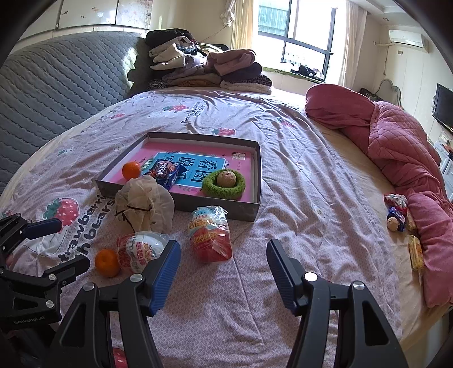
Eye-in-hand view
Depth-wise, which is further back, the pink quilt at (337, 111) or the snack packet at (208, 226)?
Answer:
the pink quilt
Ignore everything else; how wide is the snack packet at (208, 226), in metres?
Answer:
0.046 metres
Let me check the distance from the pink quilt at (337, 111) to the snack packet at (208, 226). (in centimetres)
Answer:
83.1 centimetres
